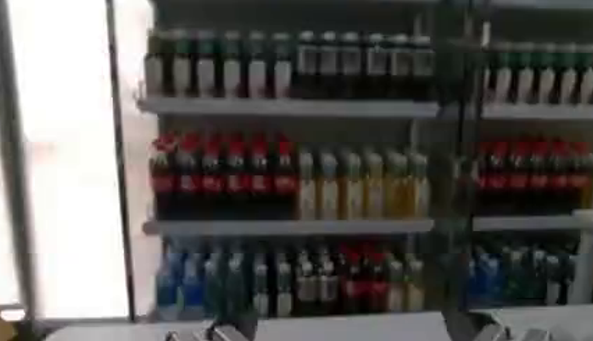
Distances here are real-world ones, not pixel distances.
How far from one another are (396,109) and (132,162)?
0.779 metres

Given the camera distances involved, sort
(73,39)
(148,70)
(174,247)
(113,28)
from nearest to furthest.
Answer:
1. (113,28)
2. (148,70)
3. (174,247)
4. (73,39)

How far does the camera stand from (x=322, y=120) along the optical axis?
5.613 ft

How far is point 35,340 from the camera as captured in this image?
6.676ft

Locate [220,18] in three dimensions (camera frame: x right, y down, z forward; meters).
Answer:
(-0.255, -0.515, 1.628)

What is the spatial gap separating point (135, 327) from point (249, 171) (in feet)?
2.616

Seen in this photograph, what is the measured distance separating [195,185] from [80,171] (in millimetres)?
882

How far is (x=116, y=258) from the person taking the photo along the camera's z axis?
6.753ft

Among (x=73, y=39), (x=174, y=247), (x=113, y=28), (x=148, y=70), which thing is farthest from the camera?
(x=73, y=39)

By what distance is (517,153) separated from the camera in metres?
1.443

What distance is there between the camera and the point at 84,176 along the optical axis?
199.9 cm

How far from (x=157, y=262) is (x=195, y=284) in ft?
0.869

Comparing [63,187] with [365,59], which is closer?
[365,59]

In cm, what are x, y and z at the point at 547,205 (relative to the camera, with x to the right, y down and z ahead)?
(84.1, 11.6, 147.6)

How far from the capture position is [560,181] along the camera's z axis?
1.439 metres

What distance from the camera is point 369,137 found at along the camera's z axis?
5.730ft

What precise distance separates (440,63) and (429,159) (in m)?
0.299

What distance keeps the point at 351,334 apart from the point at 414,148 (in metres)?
1.235

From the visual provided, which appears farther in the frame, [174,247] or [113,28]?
[174,247]

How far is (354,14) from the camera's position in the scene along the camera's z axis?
5.456 ft

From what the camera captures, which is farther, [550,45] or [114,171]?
[114,171]

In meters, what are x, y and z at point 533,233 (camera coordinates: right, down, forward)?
(0.894, 0.235, 1.656)

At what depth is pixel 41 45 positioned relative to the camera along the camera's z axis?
75.51 inches
